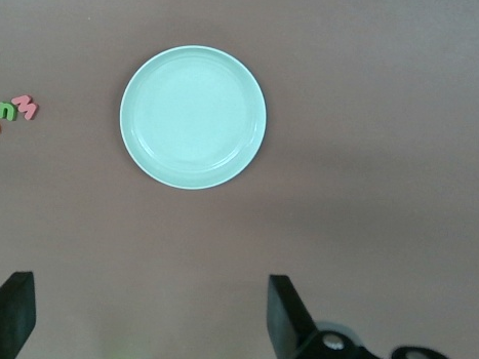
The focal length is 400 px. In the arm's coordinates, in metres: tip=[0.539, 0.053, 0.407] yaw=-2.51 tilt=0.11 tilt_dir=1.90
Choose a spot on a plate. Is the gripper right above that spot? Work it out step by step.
Plate: at (193, 104)
Going straight down, the gripper lands at: (179, 118)
Gap right in the picture ≈ 0.019 m
Gap up in the picture ≈ 0.021 m
Picture right, in the arm's axes = (cos(yaw), sin(yaw)) = (cos(-2.51), sin(-2.51)) = (-0.807, -0.590)
Picture up, in the arm's axes = (-sin(yaw), cos(yaw)) = (0.590, -0.807)
Move = gap right × picture right + gap up × picture up = 0.019 × (-0.807, -0.590) + 0.021 × (0.590, -0.807) = (-0.003, -0.028) m
Target = tip + move = (0.539, 0.053) + (-0.003, -0.028) = (0.536, 0.025) m
Distance to move = √((-0.003)² + (-0.028)²) = 0.028 m
Lined up (within 0.02 m)? 0.028 ≥ 0.02, so no
